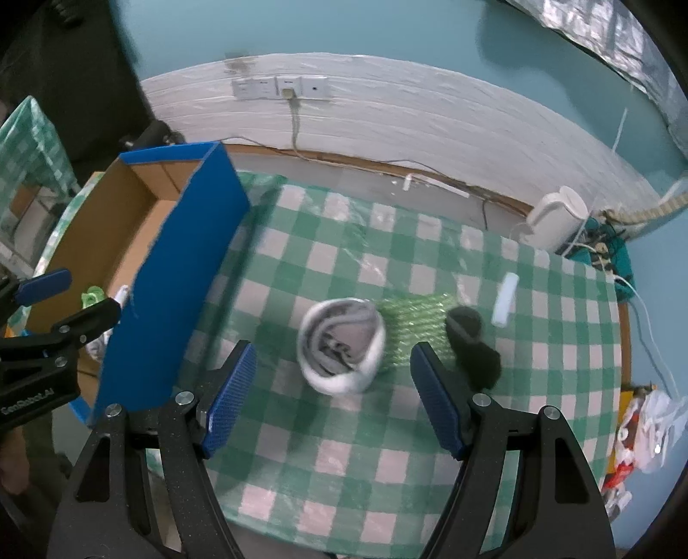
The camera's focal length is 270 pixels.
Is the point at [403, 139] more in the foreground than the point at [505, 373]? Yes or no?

No.

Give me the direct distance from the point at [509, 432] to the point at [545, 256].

About 13.1 inches.

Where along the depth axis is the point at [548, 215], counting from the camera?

About 21.9 inches.

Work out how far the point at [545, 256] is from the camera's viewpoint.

About 11.0 inches.

